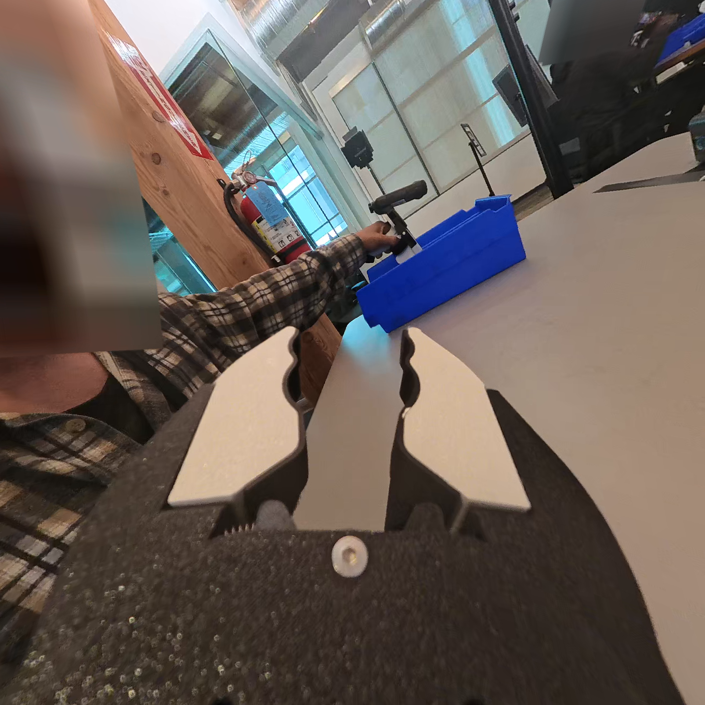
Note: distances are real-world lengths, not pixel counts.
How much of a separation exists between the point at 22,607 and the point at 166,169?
0.879 meters

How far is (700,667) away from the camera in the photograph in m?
0.100

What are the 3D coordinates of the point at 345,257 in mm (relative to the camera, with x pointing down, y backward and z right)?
(-205, -638, -15)

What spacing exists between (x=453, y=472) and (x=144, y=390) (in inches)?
14.78

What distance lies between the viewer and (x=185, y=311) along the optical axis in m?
0.466

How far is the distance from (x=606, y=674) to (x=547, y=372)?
251 millimetres

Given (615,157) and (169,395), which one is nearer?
(169,395)

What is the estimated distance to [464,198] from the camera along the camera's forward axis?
4.602m

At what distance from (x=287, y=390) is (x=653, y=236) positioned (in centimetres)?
44.6

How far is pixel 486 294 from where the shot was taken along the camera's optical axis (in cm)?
45.8

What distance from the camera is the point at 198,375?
42.4 centimetres

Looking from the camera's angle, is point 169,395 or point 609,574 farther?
point 169,395

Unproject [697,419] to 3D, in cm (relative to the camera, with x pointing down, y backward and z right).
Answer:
(3.6, -15.9, 18.5)

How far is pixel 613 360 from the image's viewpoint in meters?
0.221

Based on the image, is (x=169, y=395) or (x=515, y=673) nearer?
(x=515, y=673)

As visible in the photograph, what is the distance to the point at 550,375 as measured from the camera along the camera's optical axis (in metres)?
0.245

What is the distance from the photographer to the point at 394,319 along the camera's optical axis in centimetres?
55.4

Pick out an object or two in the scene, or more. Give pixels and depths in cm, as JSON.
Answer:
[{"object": "table", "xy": [572, 343], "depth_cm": 26.1}, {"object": "blue box", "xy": [449, 267], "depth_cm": 49.7}]
